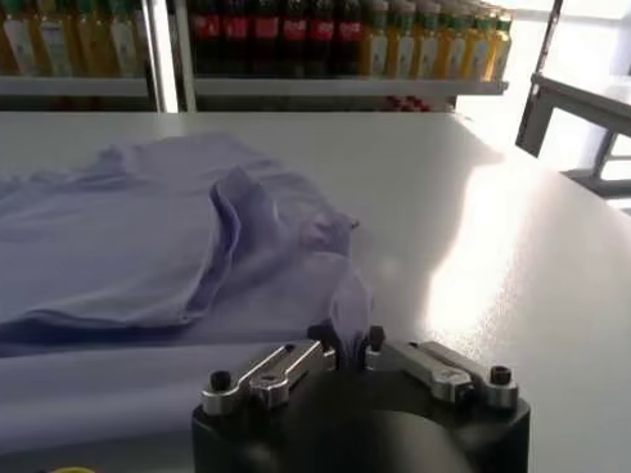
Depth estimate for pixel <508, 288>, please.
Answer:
About 0.298 m.
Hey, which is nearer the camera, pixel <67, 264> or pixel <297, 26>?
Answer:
Pixel <67, 264>.
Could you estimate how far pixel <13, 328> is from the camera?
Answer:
About 0.250 m.
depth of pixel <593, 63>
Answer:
About 1.962 m.
